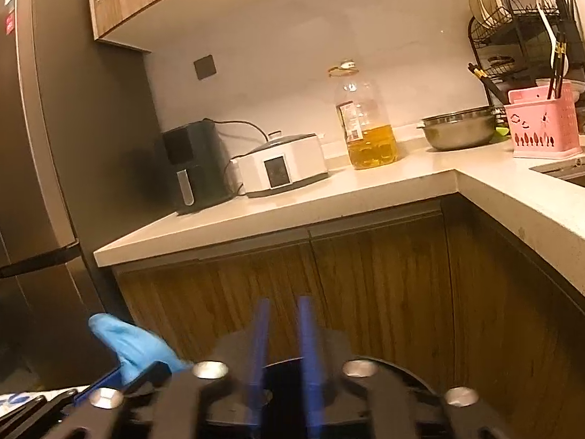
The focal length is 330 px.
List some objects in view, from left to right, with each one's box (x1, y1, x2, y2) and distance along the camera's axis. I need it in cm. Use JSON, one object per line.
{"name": "black air fryer", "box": [163, 119, 234, 214], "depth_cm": 109.5}
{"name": "white rice cooker", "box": [235, 134, 328, 198], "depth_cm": 92.8}
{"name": "plastic oil bottle", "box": [328, 60, 398, 169], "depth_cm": 93.7}
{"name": "stainless steel bowl", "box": [420, 107, 496, 150], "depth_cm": 82.3}
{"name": "pink cutlery holder", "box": [505, 80, 582, 158], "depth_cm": 45.2}

